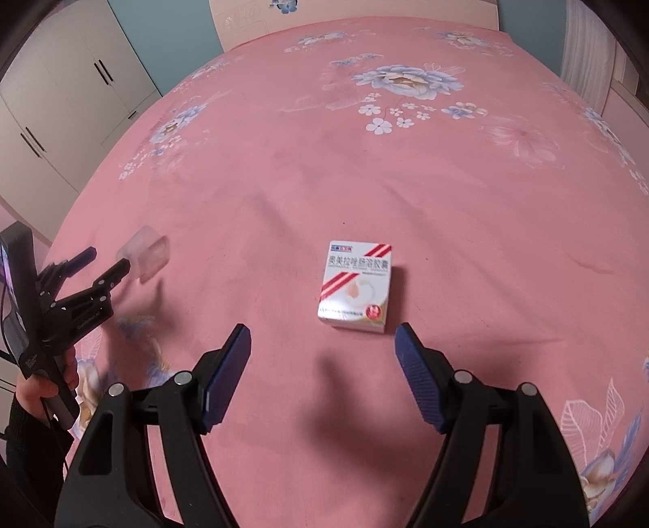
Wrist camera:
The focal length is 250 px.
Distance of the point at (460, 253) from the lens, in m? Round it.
0.19 m

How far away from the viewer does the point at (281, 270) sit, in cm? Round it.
22 cm

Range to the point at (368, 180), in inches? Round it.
10 in

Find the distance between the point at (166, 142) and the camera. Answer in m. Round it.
0.46 m

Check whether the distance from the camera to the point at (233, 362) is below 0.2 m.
Yep

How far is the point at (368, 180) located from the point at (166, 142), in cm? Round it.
52 cm

